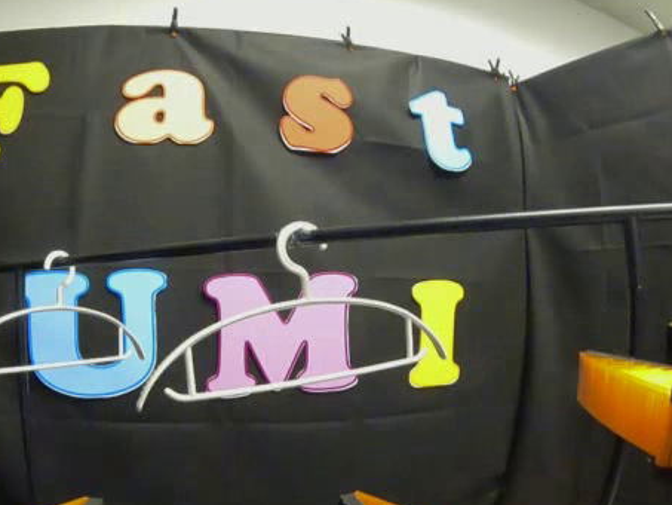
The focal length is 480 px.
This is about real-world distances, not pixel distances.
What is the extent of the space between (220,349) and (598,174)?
113.9cm

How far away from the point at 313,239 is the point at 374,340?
619 mm

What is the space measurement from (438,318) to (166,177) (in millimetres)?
780

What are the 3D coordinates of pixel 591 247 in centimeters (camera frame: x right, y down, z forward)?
(74.4, -3.0, 123.0)

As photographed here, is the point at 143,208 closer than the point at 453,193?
Yes

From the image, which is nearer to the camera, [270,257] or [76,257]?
[76,257]

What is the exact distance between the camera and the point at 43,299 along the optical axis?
2.727ft

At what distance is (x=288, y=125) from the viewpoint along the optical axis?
3.850ft

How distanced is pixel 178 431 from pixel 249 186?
654 millimetres

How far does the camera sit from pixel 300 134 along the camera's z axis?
46.50 inches

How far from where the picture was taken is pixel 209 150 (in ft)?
3.548

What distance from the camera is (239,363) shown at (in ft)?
3.063

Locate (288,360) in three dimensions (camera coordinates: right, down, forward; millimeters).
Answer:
(-95, 257, 972)

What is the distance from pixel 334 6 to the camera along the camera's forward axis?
1521 mm

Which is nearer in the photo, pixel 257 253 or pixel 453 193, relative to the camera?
pixel 257 253

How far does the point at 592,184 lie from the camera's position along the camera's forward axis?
1215mm

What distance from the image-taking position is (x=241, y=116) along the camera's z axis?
3.709ft
